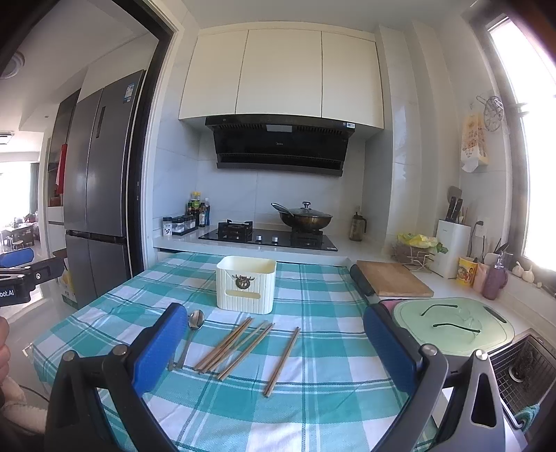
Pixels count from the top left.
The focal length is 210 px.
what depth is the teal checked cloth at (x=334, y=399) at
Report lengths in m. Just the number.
0.285
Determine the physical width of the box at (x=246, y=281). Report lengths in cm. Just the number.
15.7
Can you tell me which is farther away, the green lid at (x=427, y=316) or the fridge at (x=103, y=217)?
fridge
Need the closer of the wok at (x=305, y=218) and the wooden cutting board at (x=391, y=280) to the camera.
wooden cutting board
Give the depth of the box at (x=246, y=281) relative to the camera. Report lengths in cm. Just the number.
54.3
